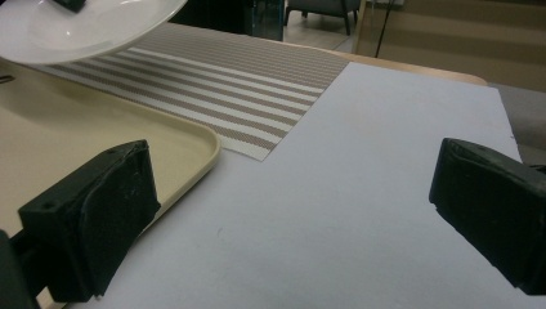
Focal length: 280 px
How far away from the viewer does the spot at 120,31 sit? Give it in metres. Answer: approx. 0.289 metres
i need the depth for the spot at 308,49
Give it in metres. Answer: approx. 0.455 metres
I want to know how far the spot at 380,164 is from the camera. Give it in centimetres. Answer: approx. 22.2 centimetres
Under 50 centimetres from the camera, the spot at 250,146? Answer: yes
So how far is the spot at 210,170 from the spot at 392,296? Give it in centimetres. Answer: approx. 14.3 centimetres
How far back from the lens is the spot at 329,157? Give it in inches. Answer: approx. 9.0 inches
